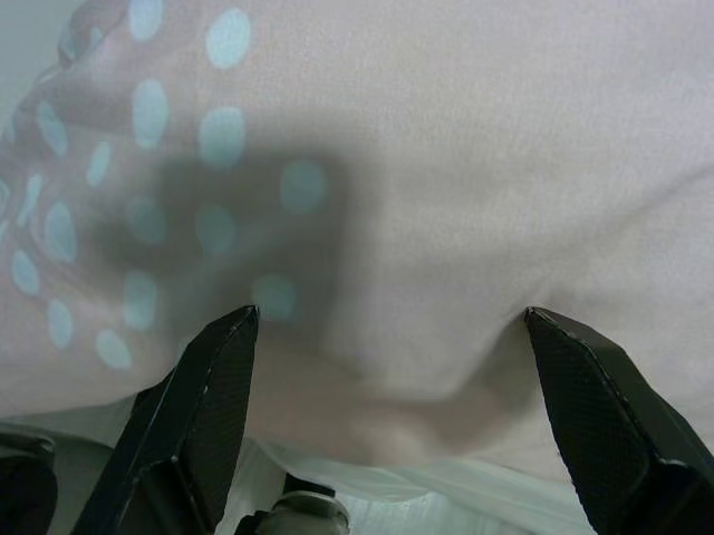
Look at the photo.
depth to the pink fabric at (469, 180):
3.7 inches.
depth of the spot at (113, 203):
4.6 inches.
the pink fabric at (469, 180) to the spot at (441, 223) straight line:
0.4 inches.
the spot at (51, 333) camera depth:
5.4 inches.
